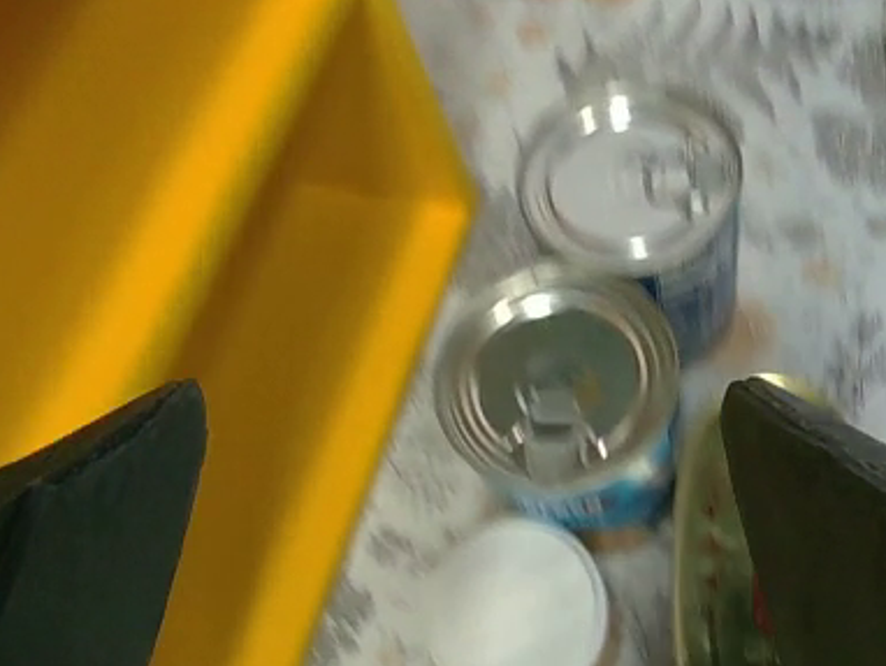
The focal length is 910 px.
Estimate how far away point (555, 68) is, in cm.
52.0
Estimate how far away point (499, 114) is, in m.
0.51
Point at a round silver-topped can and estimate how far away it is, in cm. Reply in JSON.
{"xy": [629, 170], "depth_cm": 35.1}
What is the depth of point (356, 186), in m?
0.49
